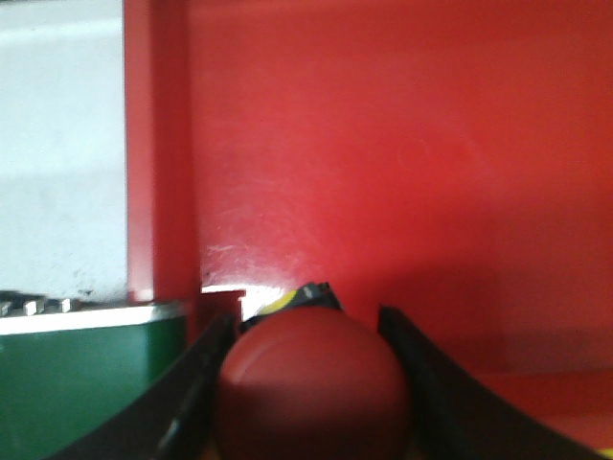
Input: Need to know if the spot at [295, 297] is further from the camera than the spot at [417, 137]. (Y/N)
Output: N
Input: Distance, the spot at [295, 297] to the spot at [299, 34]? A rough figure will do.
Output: It comes to 156 millimeters.
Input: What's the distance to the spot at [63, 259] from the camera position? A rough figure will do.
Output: 246 millimeters.
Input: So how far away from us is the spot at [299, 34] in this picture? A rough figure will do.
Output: The camera is 252 millimeters from the spot at [299, 34].
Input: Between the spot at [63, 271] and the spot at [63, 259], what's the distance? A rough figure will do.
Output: Straight line: 6 millimeters.
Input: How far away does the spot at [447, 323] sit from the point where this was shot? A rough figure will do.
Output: I'd estimate 228 millimeters.
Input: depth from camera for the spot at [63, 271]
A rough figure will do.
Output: Its depth is about 245 millimeters.
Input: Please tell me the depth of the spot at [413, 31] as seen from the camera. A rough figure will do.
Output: That's 249 millimeters.
